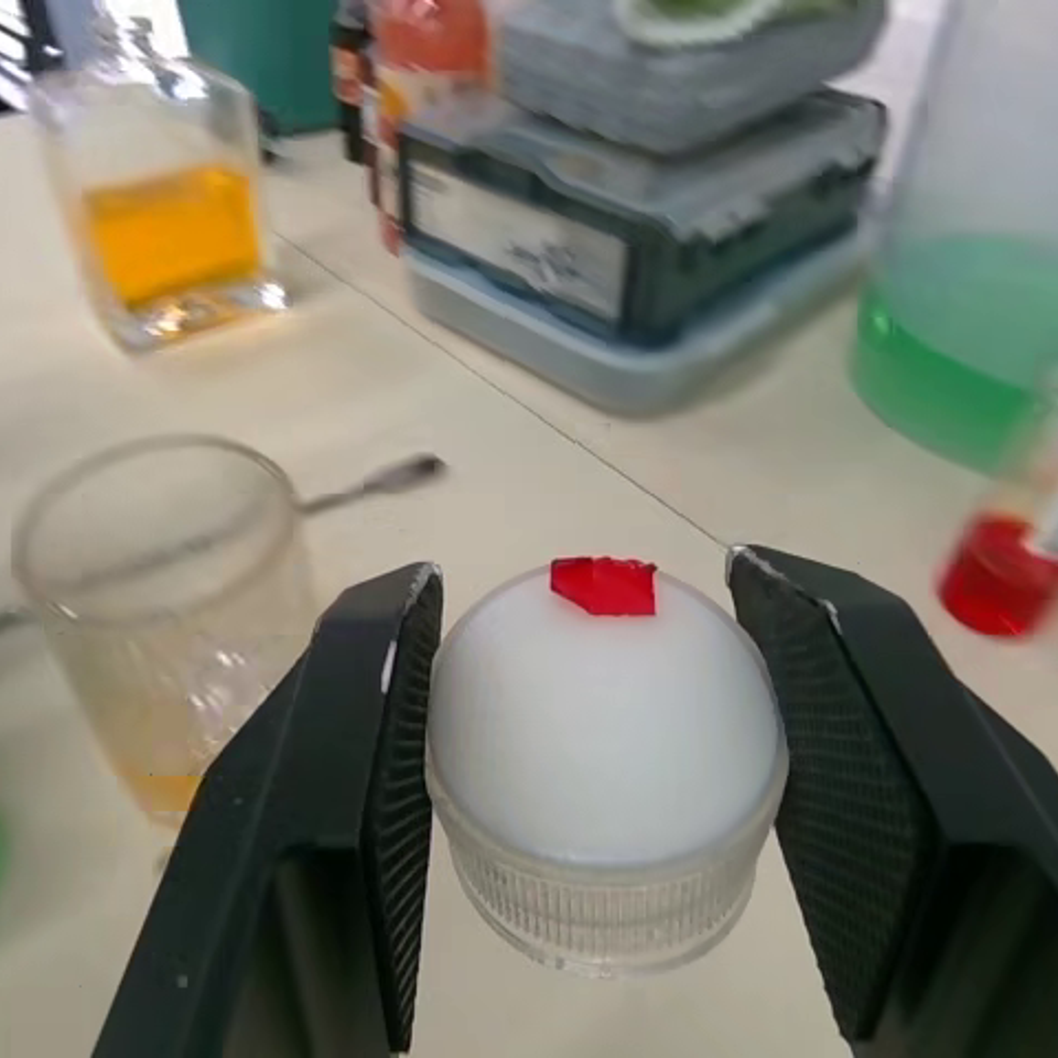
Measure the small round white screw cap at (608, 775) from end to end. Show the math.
Real size ≈ 4.1 cm
Edge pixels: (608, 563), (608, 975)
Apparent size = 975 - 563 = 412 px
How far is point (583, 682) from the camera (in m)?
0.082
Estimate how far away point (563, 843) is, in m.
0.075
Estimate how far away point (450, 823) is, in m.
0.082
